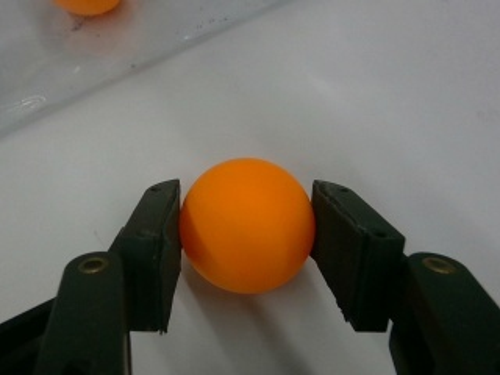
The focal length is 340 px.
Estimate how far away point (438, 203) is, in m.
0.125
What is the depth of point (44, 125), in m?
0.132
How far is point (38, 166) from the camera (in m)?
0.126
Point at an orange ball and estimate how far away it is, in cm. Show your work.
Position in the image: (247, 221)
Edges: (247, 158), (247, 292)
Size in pixels = 292 - 158 = 134 px
Real size ≈ 3.4 cm
Distance = focal length * real size / size in pixels = 340 * 3.4 / 134 = 8.6 cm
